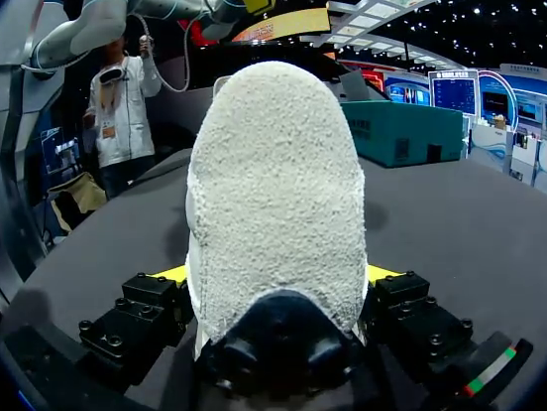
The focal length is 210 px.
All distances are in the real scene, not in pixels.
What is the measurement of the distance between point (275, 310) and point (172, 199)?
34.0cm

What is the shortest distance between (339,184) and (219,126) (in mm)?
43

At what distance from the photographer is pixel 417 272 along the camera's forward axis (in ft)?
0.457

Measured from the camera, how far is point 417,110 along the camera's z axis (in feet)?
1.115

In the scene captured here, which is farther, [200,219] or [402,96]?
[402,96]

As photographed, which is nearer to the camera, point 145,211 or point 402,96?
point 145,211

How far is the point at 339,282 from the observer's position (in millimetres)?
63

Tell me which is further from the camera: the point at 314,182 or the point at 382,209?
the point at 382,209

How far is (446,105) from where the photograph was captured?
4.426 meters

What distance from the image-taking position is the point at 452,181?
29.4 centimetres

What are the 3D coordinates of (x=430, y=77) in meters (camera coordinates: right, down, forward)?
(5.348, -4.169, 4.615)

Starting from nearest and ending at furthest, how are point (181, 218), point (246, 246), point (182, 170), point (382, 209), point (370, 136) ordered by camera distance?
point (246, 246) < point (382, 209) < point (181, 218) < point (370, 136) < point (182, 170)

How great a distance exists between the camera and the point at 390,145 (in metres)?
0.374

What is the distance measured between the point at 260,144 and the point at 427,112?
1.591 feet

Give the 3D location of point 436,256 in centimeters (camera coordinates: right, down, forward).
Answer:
(15.1, 5.1, 14.8)

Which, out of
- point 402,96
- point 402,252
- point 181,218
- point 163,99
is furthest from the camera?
point 402,96

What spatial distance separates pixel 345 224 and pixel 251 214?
30 mm

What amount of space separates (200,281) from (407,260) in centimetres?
17.1

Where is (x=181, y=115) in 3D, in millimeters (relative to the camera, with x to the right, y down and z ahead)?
(-1152, -1098, 2275)

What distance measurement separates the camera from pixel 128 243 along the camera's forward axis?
215 millimetres

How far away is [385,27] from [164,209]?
7.201m

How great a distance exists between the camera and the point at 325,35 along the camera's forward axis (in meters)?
4.645

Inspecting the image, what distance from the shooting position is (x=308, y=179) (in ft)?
0.202
